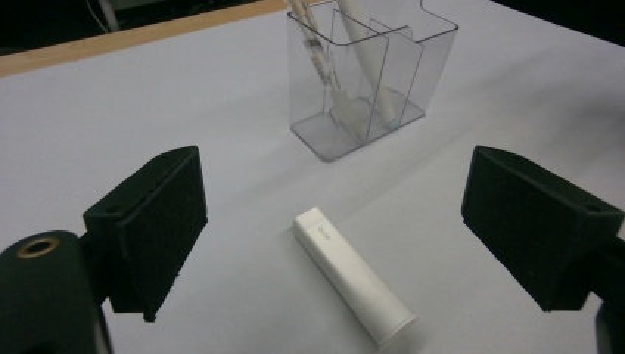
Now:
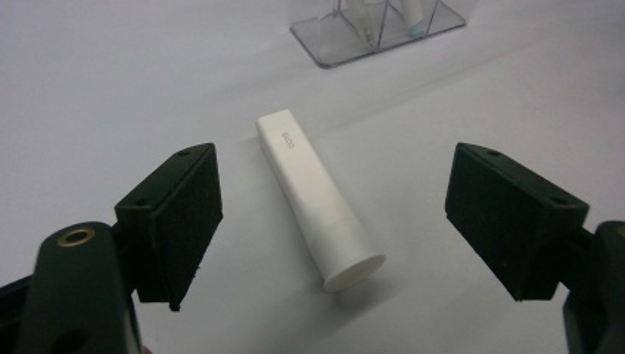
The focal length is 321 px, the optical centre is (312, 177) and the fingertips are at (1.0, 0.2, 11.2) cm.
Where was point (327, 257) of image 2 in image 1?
[378, 326]
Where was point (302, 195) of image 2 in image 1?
[347, 277]
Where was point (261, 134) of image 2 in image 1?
[300, 230]
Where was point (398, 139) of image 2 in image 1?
[399, 216]
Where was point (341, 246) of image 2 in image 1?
[388, 315]
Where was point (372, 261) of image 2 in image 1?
[410, 323]
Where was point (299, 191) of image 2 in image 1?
[344, 273]
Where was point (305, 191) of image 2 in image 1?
[348, 273]
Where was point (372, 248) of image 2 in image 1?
[408, 312]
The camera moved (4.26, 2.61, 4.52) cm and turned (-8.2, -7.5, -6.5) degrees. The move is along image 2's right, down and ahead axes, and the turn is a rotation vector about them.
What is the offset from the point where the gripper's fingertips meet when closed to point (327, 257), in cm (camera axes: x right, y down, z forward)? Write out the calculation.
Same point in image 1: (378, 326)
Lens distortion: small
Corrected for the turn = (378, 326) rotated by (8.2, 7.5, 6.5) degrees = (404, 286)
Parallax in x = 404 - 327 = 77 px
Pixels from centre = 404 - 312 = 92 px
Depth = (focal length * move right - pixels from centre * move ahead) / parallax = (321 * 4.26 - 92 * 4.52) / 77 = (1367.46 - 415.84) / 77 = 951.62 / 77 = 12.4 cm
Right of the camera = (x - centre x) * depth / focal length = (327 - 312) * 12.4 / 321 = 0.6 cm
Down from the camera = (y - centre y) * depth / focal length = (257 - 177) * 12.4 / 321 = 3.1 cm
Offset = (right, down, depth) - fingertips = (0.6, 3.1, 12.4) - (1.0, 0.2, 11.2) = (-0.4, 2.9, 1.2) cm
Between the fingers? no
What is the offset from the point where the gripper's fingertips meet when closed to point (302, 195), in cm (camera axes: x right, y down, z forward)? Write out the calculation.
Same point in image 1: (347, 277)
Lens distortion: small
Corrected for the turn = (347, 277) rotated by (8.2, 7.5, 6.5) degrees = (379, 236)
Parallax in x = 379 - 302 = 77 px
Pixels from centre = 379 - 312 = 67 px
Depth = (focal length * move right - pixels from centre * move ahead) / parallax = (321 * 4.26 - 67 * 4.52) / 77 = (1367.46 - 302.84) / 77 = 1064.62 / 77 = 13.8 cm
Right of the camera = (x - centre x) * depth / focal length = (302 - 312) * 13.8 / 321 = -0.4 cm
Down from the camera = (y - centre y) * depth / focal length = (195 - 177) * 13.8 / 321 = 0.8 cm
Offset = (right, down, depth) - fingertips = (-0.4, 0.8, 13.8) - (1.0, 0.2, 11.2) = (-1.4, 0.6, 2.6) cm
Between the fingers? no
